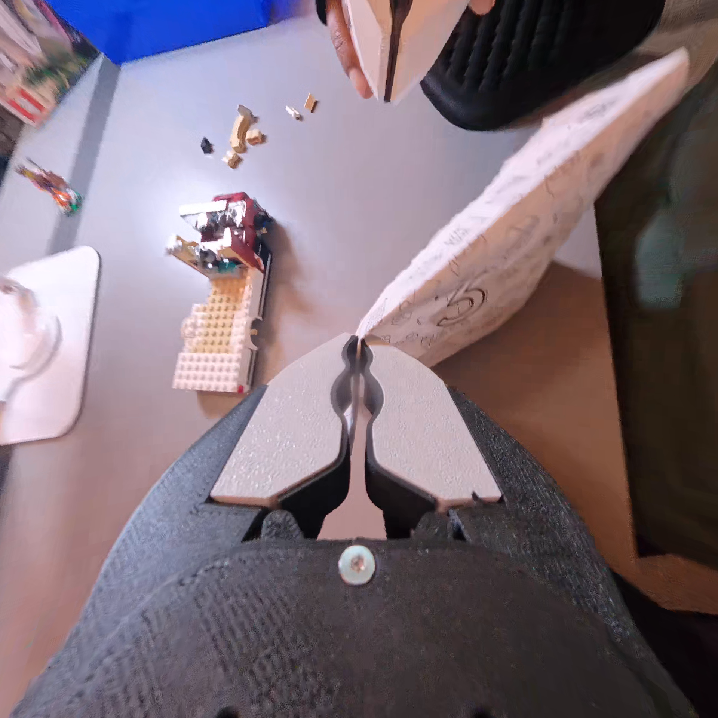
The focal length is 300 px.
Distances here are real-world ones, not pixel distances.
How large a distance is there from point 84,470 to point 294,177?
36.1 centimetres

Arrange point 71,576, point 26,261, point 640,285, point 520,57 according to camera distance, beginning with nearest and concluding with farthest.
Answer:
point 640,285 → point 520,57 → point 71,576 → point 26,261

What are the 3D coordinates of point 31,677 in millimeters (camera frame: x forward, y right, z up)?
(259, -281, -274)

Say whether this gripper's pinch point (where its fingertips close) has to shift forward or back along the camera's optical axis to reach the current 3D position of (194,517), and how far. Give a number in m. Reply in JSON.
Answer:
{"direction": "back", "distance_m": 0.084}

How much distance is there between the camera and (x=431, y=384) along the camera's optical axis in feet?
0.317

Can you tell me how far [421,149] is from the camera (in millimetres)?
280

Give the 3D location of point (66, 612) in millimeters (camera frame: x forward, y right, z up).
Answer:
(265, -258, -223)

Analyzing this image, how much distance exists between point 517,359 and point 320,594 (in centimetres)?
21.5

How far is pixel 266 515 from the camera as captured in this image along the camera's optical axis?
61 mm

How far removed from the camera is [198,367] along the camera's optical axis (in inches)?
10.35

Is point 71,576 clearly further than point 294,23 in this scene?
No

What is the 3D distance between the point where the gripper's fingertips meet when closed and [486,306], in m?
0.065

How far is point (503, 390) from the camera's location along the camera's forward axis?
0.714ft

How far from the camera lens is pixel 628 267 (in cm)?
21.0

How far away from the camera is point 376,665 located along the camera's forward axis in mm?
40

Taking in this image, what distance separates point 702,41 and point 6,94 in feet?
2.641

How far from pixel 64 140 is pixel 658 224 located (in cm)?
71.2

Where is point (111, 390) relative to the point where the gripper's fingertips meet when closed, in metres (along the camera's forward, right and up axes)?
(0.167, -0.256, -0.042)

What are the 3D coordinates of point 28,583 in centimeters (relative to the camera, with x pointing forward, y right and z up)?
(28.2, -30.9, -21.0)

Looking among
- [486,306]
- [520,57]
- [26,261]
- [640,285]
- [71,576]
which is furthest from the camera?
[26,261]

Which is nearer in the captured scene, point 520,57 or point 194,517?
point 194,517

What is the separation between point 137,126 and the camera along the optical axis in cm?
40.4

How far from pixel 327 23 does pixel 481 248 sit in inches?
7.11

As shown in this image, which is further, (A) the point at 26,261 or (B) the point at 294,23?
(A) the point at 26,261

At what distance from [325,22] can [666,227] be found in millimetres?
244

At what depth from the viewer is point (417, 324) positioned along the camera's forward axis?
0.129 m

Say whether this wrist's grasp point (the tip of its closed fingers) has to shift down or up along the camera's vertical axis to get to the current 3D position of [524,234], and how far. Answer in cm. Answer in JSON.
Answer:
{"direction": "up", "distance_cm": 3.9}
